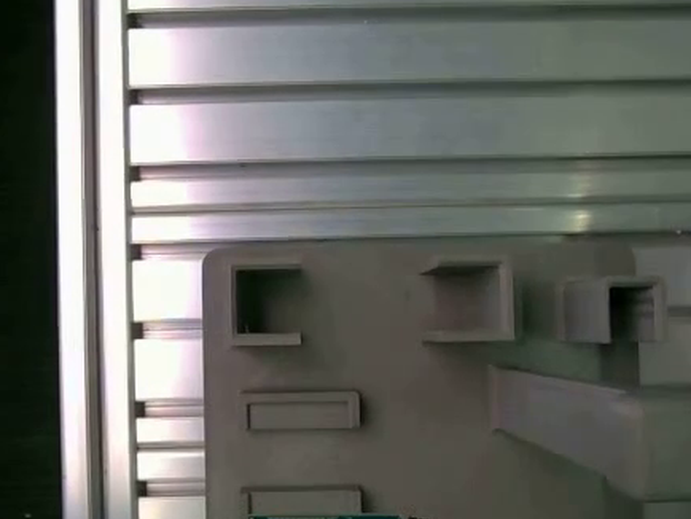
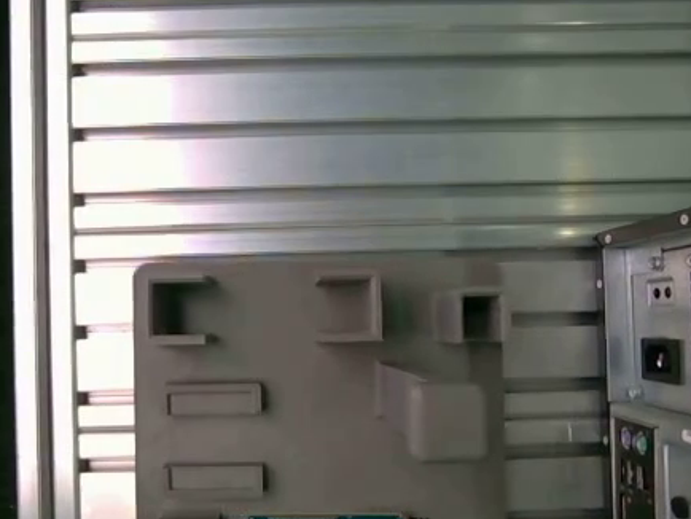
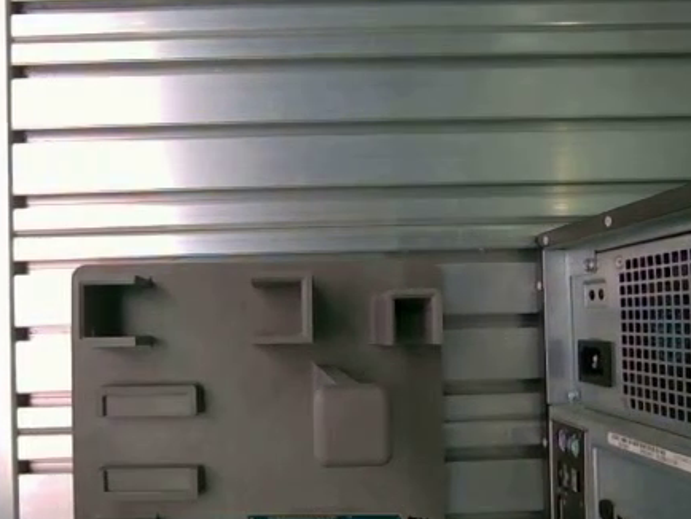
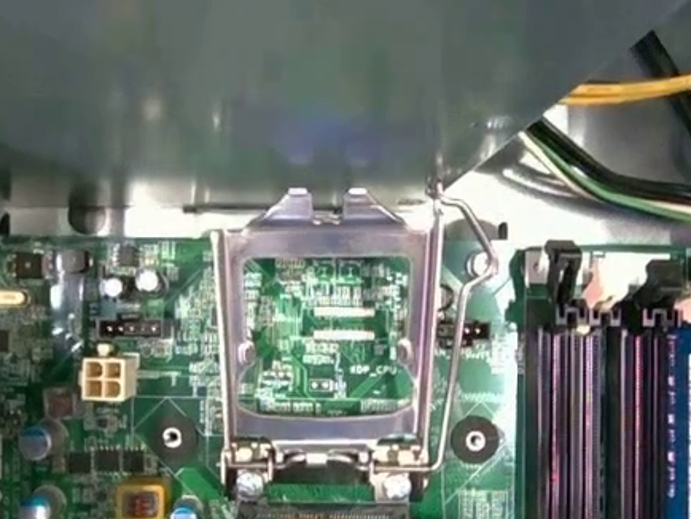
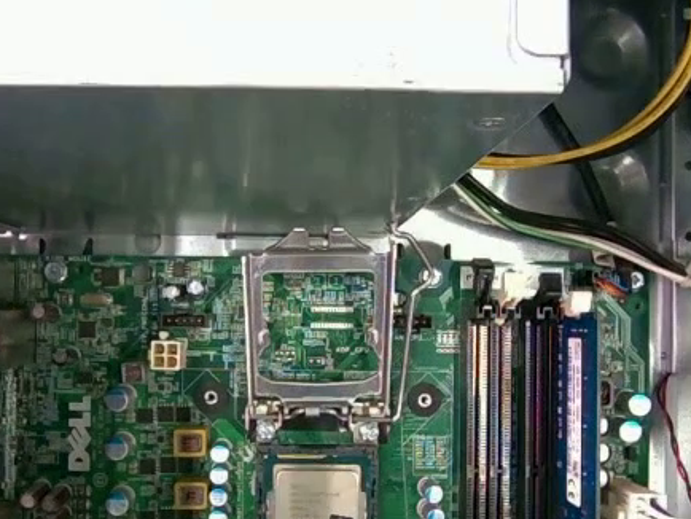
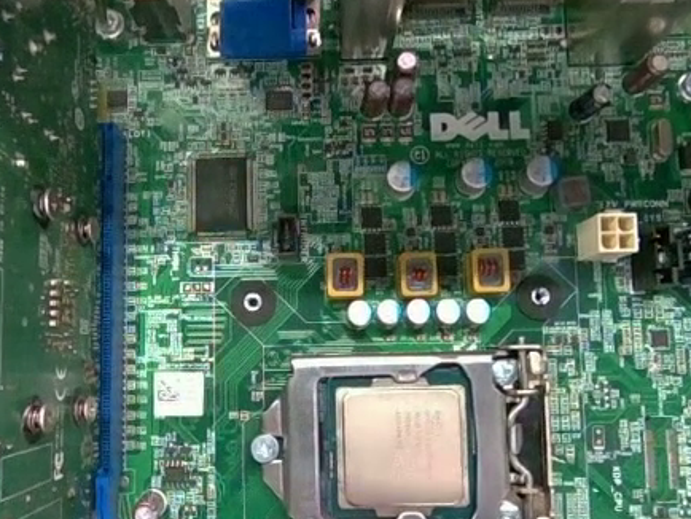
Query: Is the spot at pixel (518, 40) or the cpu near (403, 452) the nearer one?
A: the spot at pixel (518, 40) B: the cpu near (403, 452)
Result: B
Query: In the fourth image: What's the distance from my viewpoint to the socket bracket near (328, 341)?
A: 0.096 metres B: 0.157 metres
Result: B
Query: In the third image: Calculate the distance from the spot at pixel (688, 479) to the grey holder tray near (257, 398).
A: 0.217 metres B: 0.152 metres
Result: A
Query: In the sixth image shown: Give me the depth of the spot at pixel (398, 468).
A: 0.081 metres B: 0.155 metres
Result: B
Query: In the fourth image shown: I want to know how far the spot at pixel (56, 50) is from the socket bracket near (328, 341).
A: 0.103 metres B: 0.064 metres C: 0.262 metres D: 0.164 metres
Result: A
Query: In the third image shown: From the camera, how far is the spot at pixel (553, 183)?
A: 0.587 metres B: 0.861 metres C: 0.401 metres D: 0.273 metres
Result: C
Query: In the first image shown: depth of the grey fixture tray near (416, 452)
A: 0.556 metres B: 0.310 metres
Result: B
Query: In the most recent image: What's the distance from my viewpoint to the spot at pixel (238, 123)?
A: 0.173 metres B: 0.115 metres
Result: A
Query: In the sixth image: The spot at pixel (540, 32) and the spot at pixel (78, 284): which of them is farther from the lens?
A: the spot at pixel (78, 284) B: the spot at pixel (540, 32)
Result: B
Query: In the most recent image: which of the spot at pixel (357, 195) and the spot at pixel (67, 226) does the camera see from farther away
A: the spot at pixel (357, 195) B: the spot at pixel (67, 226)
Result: A
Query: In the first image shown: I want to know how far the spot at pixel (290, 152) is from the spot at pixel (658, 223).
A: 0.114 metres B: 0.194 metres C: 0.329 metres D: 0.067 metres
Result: B
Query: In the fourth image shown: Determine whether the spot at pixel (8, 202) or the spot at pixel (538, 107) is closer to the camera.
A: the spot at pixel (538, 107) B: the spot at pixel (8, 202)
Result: A
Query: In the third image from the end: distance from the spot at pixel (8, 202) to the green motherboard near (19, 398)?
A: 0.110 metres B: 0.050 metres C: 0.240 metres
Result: B
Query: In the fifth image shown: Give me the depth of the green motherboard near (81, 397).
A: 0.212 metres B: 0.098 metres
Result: A
